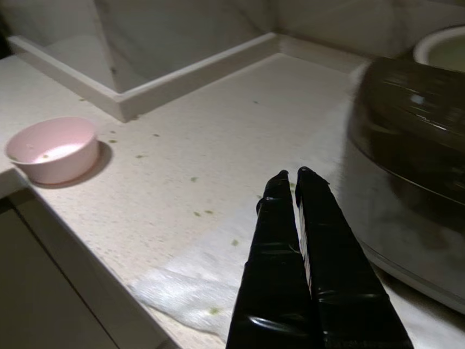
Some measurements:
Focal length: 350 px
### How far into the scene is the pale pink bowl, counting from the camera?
Roughly 548 mm.

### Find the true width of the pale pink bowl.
Roughly 118 mm.

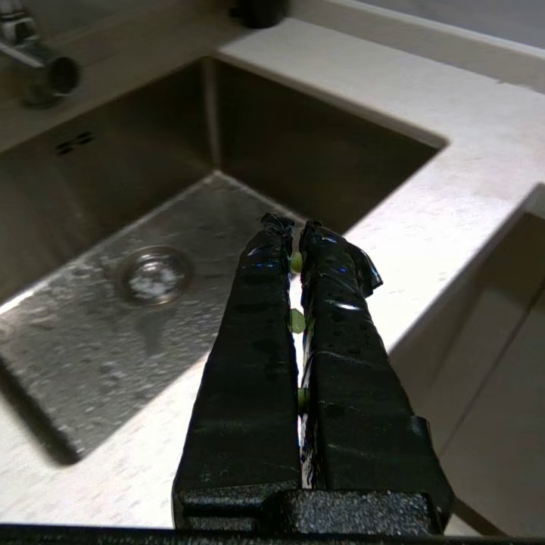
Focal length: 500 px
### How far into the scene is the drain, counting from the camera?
Roughly 716 mm.

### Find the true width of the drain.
Roughly 103 mm.

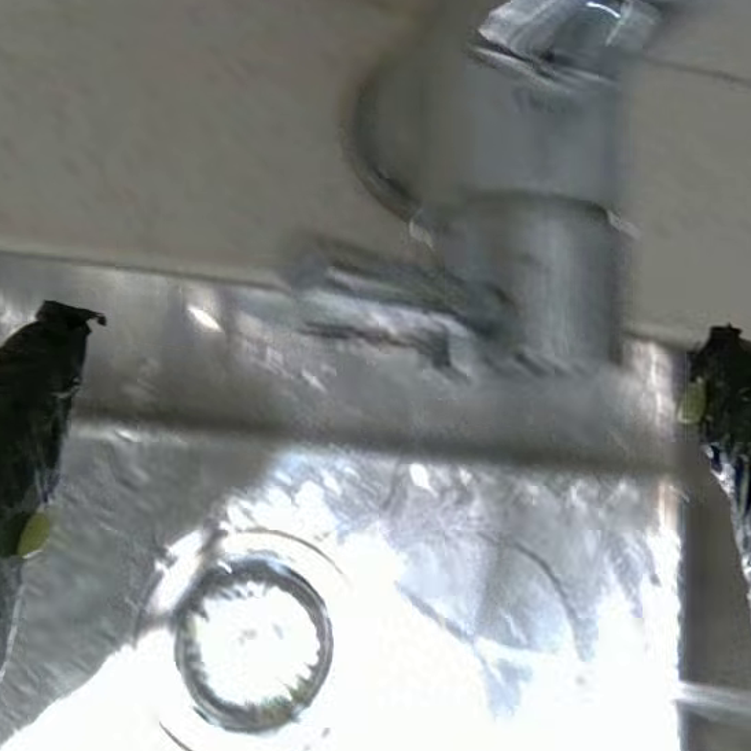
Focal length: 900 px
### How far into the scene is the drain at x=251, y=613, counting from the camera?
Roughly 442 mm.

